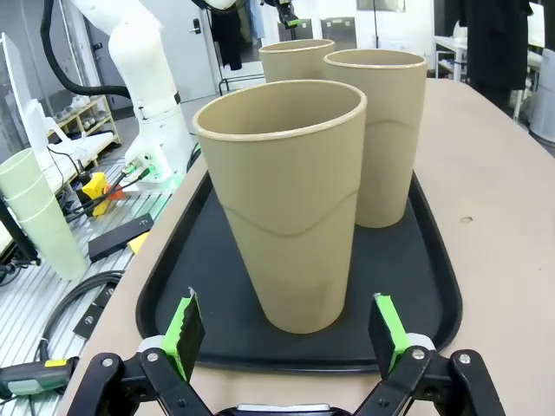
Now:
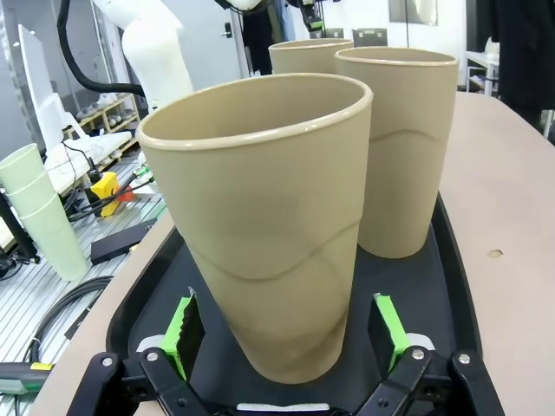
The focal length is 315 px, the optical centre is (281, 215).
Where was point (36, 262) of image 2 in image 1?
[37, 264]
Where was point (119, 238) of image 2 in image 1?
[114, 235]
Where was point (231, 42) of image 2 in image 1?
[200, 38]
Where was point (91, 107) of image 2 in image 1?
[65, 111]
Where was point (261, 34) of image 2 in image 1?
[231, 29]
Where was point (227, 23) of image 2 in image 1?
[196, 19]
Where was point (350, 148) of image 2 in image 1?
[355, 137]
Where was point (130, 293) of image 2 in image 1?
[151, 276]
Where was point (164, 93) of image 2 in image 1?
[149, 93]
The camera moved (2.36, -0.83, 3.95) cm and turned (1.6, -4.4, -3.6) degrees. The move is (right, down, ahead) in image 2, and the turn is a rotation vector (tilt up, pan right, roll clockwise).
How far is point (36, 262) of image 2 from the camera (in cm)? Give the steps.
Match in image 1: (37, 264)
Lens distortion: too large to triangulate
Depth by eye ~ 42.9 cm
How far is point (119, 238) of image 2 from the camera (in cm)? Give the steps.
Match in image 1: (114, 235)
Lens distortion: too large to triangulate
Depth by eye ~ 55.2 cm
